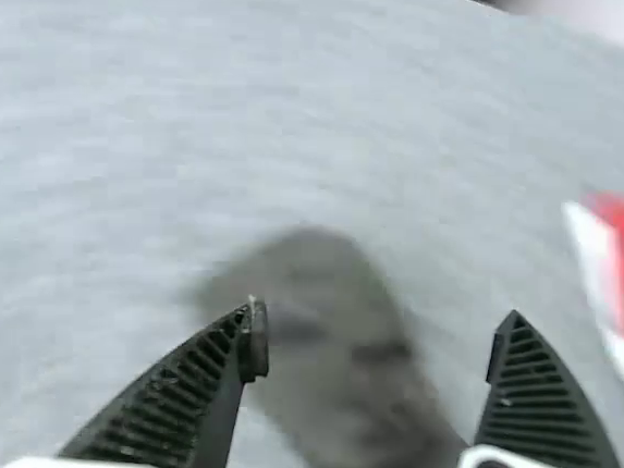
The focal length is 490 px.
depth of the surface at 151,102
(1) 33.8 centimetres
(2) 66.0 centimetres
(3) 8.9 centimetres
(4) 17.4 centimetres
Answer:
1
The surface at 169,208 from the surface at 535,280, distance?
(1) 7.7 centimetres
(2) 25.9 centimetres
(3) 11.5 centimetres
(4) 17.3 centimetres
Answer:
2
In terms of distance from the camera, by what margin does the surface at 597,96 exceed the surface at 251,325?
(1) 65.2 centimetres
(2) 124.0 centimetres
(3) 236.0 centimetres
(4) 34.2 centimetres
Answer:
4
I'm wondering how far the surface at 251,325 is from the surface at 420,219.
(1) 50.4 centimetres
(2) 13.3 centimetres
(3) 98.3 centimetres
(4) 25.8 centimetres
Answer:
4
